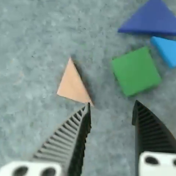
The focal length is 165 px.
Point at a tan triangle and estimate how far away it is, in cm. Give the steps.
Position in the image: (72, 86)
Endpoints: (56, 93), (81, 81)
Apparent size = √((81 - 56)² + (93 - 81)²) = 28 px
Real size ≈ 2.4 cm
Distance = focal length · real size / apparent size = 165 · 2.4 / 28 = 14.1 cm
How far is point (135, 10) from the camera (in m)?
0.16
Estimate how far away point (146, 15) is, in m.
0.15
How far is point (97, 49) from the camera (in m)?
0.16
